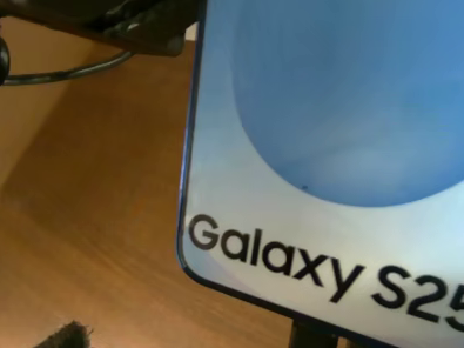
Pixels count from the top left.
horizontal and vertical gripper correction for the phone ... Right 1 inch, then up 2 inches
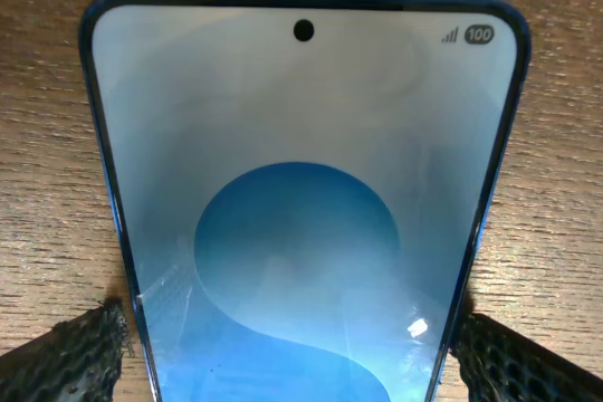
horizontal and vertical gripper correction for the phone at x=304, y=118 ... Right 0 inches, then up 2 inches
